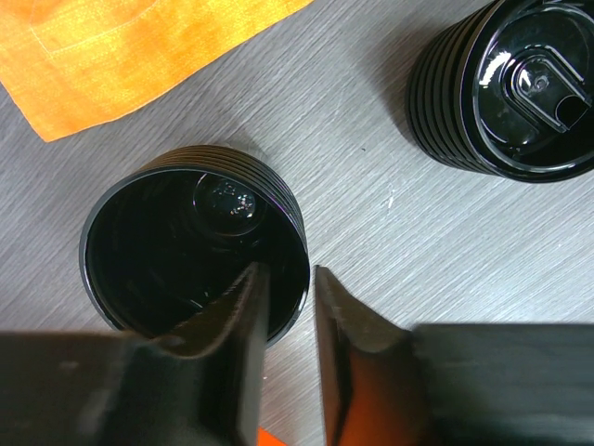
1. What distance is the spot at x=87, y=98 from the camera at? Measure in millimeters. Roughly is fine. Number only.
223
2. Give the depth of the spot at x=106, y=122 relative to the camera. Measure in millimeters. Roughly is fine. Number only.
235
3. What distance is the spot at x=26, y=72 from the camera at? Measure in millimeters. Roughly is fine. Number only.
215
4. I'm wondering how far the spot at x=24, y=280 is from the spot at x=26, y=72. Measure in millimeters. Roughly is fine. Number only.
160
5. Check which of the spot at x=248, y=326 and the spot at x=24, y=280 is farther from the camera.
spot at x=24, y=280
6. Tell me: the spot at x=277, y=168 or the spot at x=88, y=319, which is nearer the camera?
spot at x=277, y=168
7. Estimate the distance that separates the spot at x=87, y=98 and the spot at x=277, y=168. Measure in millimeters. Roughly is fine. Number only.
127
